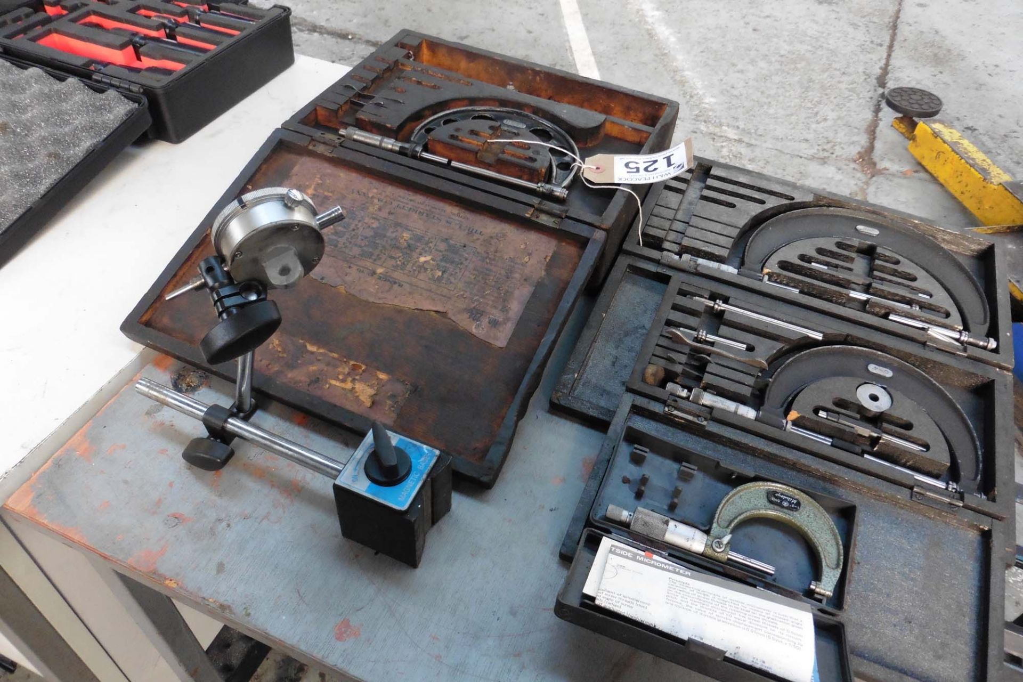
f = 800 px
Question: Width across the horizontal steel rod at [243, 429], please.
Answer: 1.0 cm

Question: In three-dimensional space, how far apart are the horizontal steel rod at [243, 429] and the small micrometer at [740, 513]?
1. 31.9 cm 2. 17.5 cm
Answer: 1. 31.9 cm

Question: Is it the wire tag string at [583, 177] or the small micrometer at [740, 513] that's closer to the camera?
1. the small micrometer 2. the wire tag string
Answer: 1. the small micrometer

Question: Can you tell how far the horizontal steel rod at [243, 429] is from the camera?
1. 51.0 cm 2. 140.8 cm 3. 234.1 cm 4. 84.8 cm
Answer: 1. 51.0 cm

